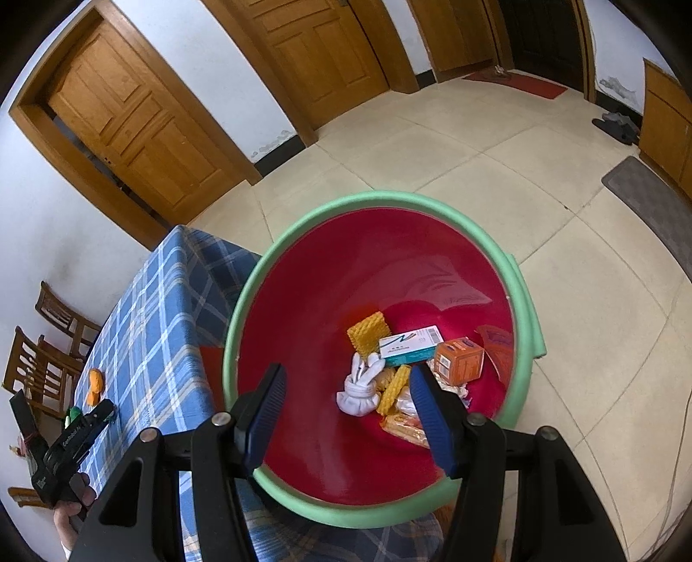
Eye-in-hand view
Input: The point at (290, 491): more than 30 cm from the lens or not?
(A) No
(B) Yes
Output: A
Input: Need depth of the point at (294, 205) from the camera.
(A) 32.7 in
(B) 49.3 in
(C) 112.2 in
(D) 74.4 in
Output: B
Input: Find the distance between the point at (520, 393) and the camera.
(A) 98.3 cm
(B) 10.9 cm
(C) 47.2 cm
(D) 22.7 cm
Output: B
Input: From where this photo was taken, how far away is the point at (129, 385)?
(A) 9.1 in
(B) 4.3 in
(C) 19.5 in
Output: A
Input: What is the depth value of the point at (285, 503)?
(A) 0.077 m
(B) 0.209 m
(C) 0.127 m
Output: C
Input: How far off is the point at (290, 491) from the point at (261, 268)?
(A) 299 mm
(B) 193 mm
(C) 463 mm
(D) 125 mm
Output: B
